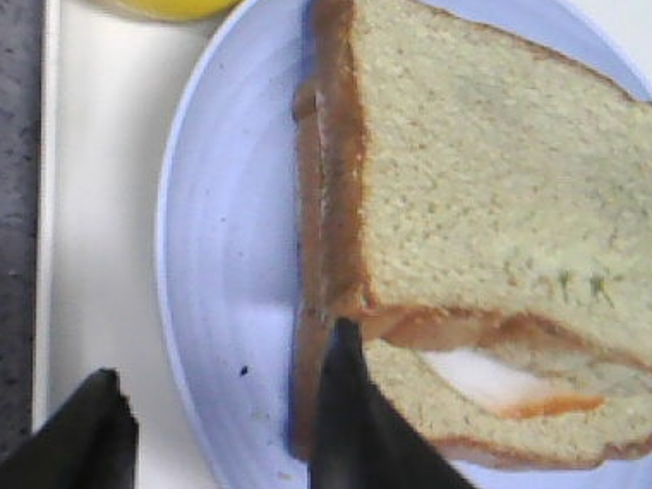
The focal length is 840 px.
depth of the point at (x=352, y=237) I'd estimate 19.9 cm.
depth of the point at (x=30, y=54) About 23.0 cm from the camera.
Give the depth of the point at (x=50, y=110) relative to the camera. That's 21.6 cm.
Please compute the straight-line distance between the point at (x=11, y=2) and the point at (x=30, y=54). Somewhere around 1.6 cm.
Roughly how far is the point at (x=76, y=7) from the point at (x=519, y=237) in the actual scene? 13.8 cm
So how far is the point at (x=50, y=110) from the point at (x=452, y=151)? It comes to 10.6 cm.
